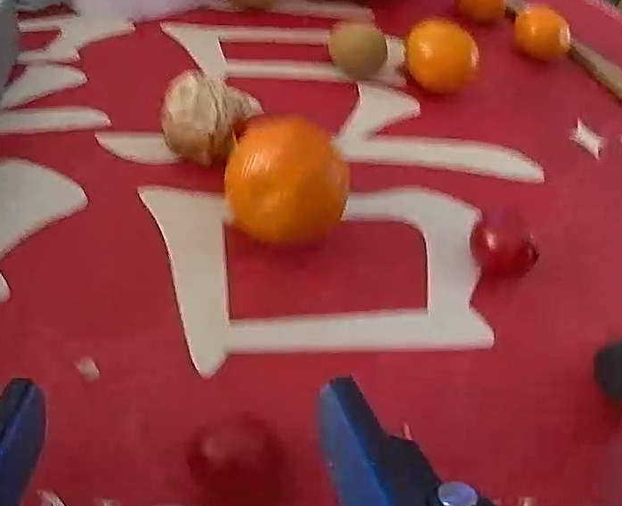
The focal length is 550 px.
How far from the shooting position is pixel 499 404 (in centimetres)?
15.8

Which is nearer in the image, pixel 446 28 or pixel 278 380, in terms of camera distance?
pixel 278 380

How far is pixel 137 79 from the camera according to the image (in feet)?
0.71

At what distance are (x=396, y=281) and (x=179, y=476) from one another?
0.09 m

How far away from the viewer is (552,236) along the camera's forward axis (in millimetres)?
209

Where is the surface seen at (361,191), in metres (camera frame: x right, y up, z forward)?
(0.019, 0.022, 0.200)

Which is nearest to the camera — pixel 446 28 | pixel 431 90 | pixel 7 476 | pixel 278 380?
pixel 7 476

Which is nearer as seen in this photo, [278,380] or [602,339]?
[278,380]

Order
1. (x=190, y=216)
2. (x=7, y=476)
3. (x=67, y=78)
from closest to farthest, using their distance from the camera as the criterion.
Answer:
(x=7, y=476), (x=190, y=216), (x=67, y=78)

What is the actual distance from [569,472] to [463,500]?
9.5 cm

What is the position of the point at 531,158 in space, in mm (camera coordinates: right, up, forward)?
(105, 43, 239)

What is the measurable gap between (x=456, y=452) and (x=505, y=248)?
0.222 feet

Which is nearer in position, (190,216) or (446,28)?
(190,216)

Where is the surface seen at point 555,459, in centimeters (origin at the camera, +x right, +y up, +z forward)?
(7.9, -6.2, 15.0)

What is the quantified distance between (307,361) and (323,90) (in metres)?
0.13

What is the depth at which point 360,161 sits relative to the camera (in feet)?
0.69

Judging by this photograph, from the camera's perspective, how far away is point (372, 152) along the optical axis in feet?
0.70

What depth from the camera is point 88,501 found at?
0.12 metres

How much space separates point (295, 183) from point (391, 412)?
0.229 feet

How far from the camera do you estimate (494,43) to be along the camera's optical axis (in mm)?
306

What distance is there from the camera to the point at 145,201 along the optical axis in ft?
0.58

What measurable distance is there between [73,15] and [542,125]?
247 millimetres

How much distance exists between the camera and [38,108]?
19.6 cm
